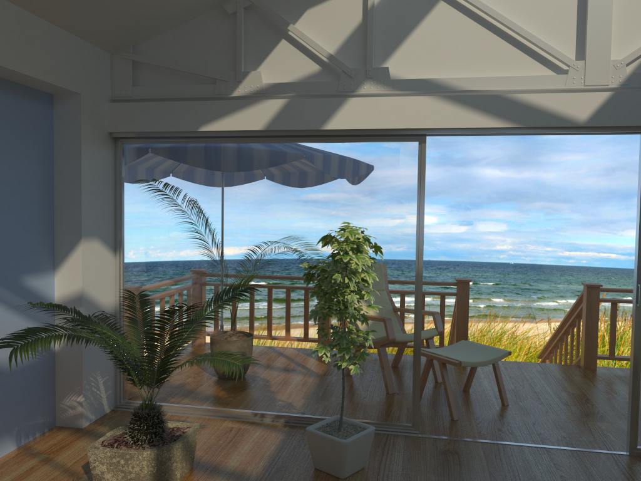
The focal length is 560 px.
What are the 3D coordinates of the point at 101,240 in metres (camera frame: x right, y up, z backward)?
(-1.52, 0.00, -3.85)

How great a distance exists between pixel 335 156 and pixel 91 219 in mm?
1697

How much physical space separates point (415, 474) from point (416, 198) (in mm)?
1674

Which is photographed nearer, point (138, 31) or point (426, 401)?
point (138, 31)

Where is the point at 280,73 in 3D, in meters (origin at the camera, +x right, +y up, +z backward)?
(-0.27, 1.13, -3.75)

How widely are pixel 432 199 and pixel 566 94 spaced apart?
21.9ft

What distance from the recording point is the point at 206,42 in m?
3.83

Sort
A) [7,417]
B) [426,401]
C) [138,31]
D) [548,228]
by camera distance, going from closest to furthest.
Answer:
[7,417] → [138,31] → [426,401] → [548,228]

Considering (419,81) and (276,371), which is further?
(276,371)

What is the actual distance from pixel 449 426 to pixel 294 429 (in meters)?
1.07

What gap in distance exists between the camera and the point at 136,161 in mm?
3995

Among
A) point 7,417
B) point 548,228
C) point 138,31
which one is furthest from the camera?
point 548,228

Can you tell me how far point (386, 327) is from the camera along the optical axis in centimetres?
372

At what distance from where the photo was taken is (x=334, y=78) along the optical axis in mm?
3682

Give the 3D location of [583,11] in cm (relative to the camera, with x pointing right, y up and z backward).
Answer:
(160, 140, -339)

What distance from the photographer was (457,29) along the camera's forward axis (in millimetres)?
3525

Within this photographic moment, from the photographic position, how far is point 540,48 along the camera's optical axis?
11.2 ft

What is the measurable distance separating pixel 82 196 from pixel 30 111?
594 millimetres

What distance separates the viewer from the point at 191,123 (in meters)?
3.77

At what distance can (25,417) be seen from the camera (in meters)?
3.44

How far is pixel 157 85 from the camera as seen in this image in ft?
12.8

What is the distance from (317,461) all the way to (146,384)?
1.05 m
